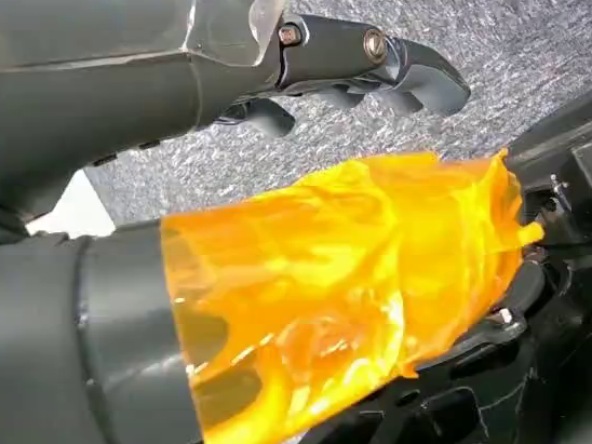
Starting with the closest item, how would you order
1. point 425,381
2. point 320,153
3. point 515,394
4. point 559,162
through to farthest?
point 515,394
point 425,381
point 559,162
point 320,153

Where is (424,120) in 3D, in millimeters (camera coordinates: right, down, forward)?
(207, -164, 728)

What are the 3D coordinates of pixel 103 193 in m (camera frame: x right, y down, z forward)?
(-0.501, -0.074, 1.277)

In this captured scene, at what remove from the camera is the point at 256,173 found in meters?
0.962

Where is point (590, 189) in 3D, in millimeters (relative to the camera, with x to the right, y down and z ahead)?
(96, -11, 141)

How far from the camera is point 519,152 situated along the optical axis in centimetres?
16.5

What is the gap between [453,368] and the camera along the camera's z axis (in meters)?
0.106

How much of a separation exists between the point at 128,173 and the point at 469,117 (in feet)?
2.775

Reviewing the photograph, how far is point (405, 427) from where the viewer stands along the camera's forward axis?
3.80 inches

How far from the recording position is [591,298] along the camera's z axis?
0.119 meters

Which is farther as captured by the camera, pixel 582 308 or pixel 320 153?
pixel 320 153

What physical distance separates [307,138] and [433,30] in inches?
11.65

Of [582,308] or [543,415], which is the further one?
[582,308]

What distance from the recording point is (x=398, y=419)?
0.100 meters

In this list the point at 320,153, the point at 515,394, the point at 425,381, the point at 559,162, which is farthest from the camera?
the point at 320,153

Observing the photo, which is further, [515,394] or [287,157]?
[287,157]

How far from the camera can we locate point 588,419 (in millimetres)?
84

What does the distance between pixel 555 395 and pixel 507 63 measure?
65.2 cm

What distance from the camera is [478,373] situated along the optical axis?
9.8 cm

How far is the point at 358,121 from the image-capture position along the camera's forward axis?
796 millimetres

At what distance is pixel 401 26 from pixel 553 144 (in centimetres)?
62.6

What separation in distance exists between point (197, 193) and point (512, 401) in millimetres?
1039

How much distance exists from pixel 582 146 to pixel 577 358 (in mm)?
72
